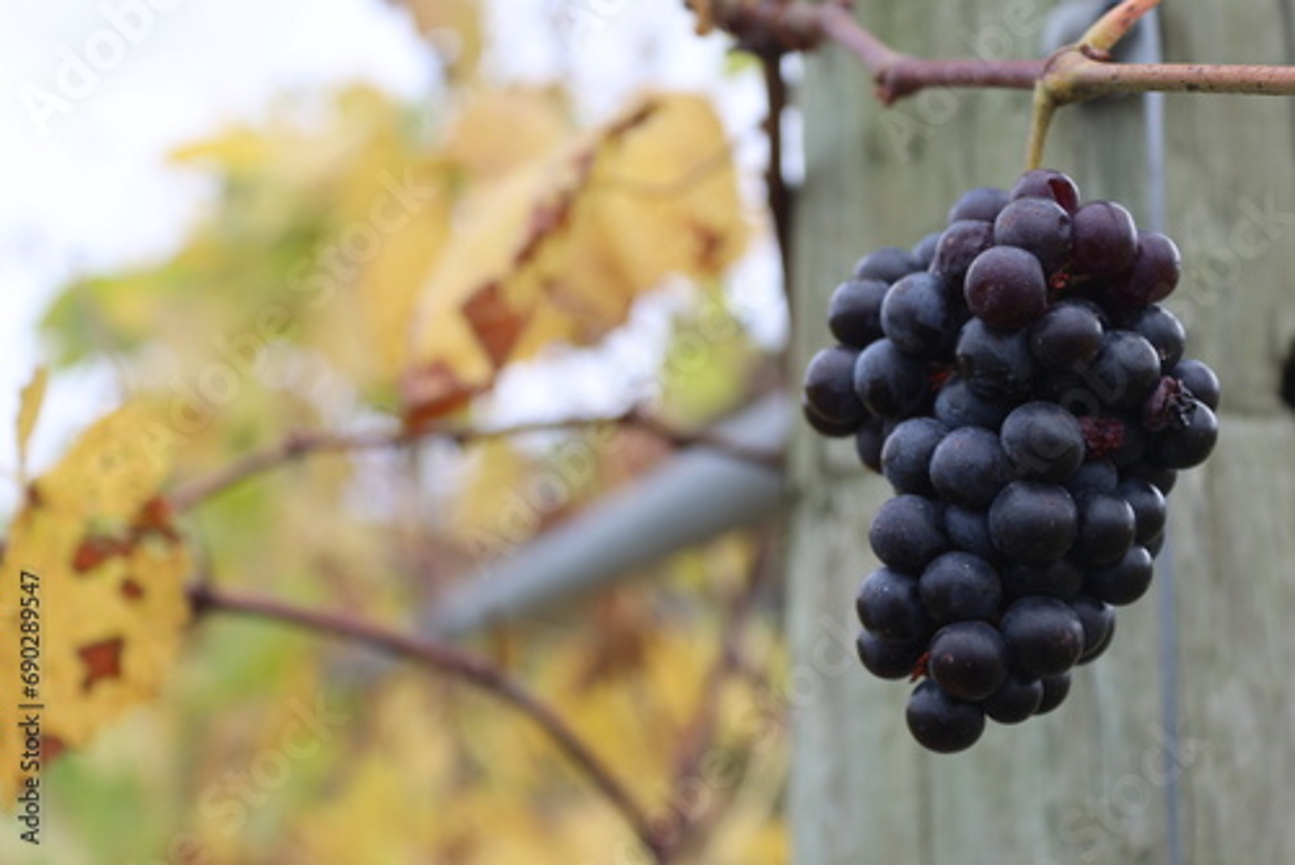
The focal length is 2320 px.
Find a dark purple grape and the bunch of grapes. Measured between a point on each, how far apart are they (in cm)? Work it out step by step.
Dark purple grape: at (1034, 521), depth: about 38.0 cm
Bunch of grapes: at (1011, 441), depth: about 38.6 cm
Difference in the image plane: about 1.3 cm
Depth difference = 38.6 - 38.0 = 0.6 cm
Distance = sqrt(difference in the image plane^2 + depth difference^2) = sqrt(1.3^2 + 0.6^2) = 1.4 cm
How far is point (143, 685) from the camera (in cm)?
60.5
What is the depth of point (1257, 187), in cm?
52.0
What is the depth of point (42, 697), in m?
0.59
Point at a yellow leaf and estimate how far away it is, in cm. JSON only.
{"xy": [578, 242], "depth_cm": 70.9}
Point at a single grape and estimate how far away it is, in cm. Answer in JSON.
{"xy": [1042, 635], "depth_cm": 38.1}
